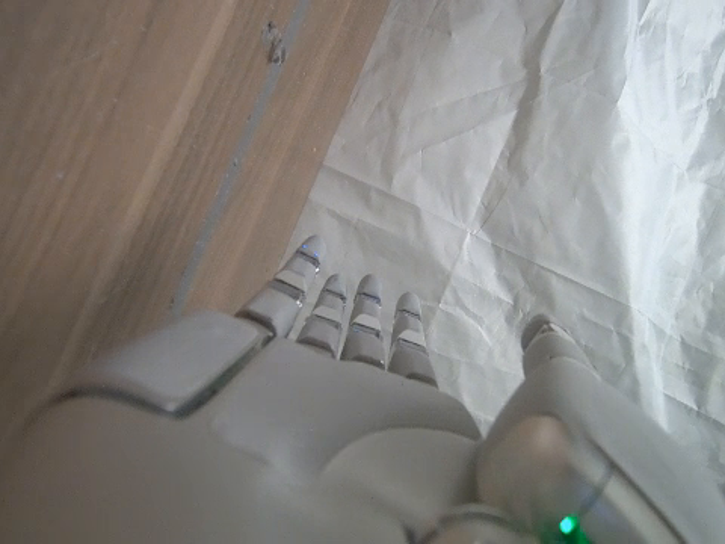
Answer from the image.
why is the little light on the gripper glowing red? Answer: it's actually glowing green, not red.
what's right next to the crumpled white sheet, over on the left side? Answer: a brown wood-grain surface
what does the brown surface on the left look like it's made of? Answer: it looks like wood, with a visible grain.
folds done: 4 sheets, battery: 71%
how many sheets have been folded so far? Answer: 4 sheets
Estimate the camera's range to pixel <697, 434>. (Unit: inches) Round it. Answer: about 20 in
